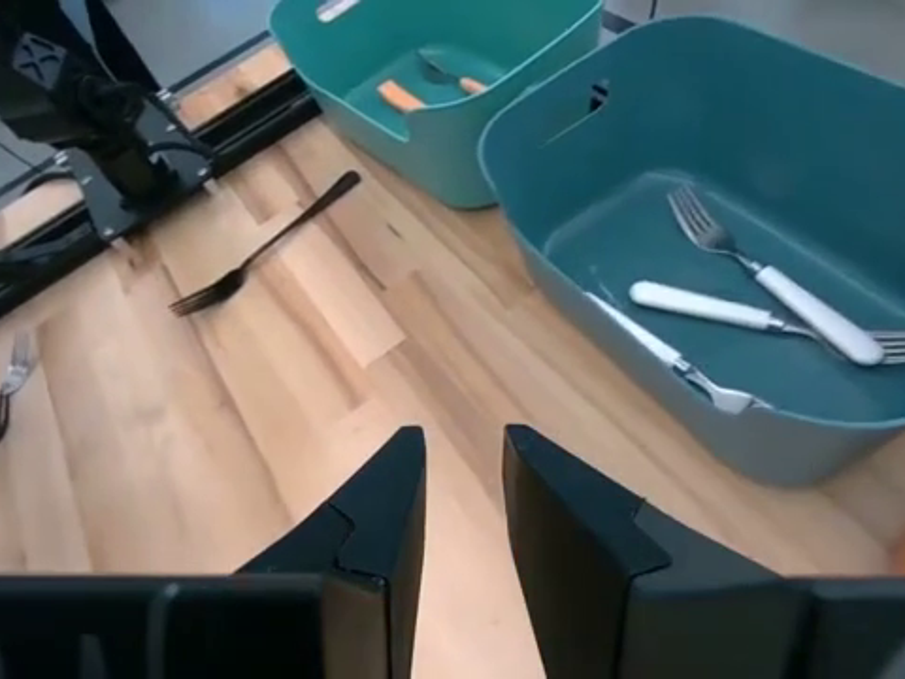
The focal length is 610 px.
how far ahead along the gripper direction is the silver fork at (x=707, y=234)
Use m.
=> 0.335 metres
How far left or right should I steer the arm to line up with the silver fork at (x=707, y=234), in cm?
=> 19.8 centimetres right
